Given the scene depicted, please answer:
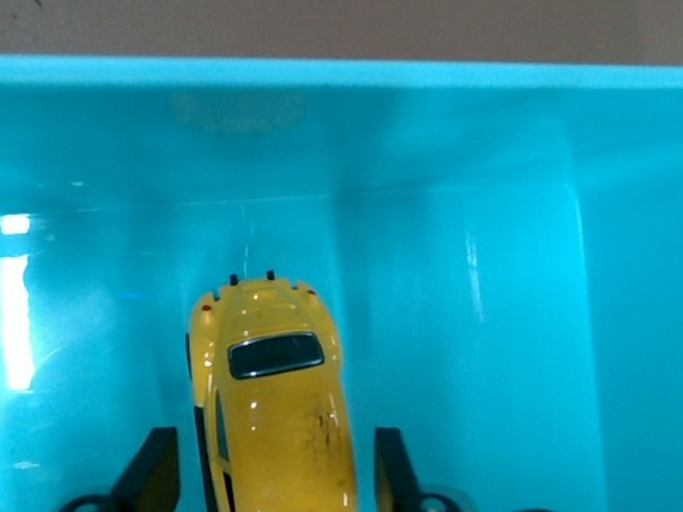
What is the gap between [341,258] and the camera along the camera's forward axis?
187 mm

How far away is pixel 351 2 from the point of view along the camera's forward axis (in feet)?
0.645

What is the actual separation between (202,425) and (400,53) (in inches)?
5.72

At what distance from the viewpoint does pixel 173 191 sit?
153 mm

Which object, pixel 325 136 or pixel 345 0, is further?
pixel 345 0

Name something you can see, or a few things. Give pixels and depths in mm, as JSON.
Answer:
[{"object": "yellow beetle car", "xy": [275, 432], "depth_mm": 138}]

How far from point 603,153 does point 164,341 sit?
14.7cm

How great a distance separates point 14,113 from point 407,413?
0.521ft

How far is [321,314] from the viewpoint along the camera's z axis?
15.2 cm

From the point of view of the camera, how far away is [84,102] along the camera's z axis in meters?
0.083

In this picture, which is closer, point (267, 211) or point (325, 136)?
point (325, 136)

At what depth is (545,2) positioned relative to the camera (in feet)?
0.740

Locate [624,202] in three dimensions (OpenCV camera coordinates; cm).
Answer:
(10.2, -1.9, 20.2)

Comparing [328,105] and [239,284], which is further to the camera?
[239,284]

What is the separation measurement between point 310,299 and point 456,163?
0.189 ft

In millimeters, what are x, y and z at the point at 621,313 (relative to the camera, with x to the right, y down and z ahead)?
(104, 21, 210)

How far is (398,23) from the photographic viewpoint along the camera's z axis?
202 mm

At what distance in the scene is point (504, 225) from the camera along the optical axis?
211 millimetres
